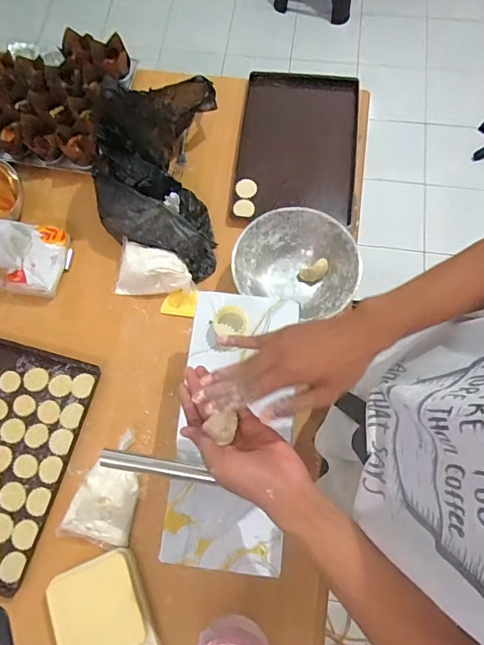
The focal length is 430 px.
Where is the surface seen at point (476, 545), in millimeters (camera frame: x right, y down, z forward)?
(152, 145, 277)

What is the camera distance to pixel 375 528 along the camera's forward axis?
0.380 meters

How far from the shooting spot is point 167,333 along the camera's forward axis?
783mm

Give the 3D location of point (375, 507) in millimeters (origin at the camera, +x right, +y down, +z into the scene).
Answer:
(123, 171, 393)

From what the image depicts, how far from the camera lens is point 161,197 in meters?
0.795

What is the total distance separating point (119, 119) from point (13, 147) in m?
0.262

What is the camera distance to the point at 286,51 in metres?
1.899

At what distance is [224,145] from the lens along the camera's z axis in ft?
2.964

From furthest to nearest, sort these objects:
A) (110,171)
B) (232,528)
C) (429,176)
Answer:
(429,176)
(110,171)
(232,528)

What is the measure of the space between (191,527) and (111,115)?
2.188 feet

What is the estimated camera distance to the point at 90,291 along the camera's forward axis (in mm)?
817

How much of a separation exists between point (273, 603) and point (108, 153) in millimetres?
803

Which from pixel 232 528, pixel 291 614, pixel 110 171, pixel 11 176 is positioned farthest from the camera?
pixel 11 176

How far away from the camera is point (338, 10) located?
183.9cm

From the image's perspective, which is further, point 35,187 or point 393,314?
point 35,187

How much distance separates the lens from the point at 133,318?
0.792 m

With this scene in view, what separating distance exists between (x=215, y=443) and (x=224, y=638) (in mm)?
280

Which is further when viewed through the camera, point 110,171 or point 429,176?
point 429,176

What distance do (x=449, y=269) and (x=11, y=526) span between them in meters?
0.744

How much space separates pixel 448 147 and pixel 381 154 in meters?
0.287

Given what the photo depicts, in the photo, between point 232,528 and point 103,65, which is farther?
point 103,65

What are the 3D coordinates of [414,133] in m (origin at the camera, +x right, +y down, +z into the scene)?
(0.696, -0.761, 1.720)

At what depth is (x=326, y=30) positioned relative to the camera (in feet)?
6.149
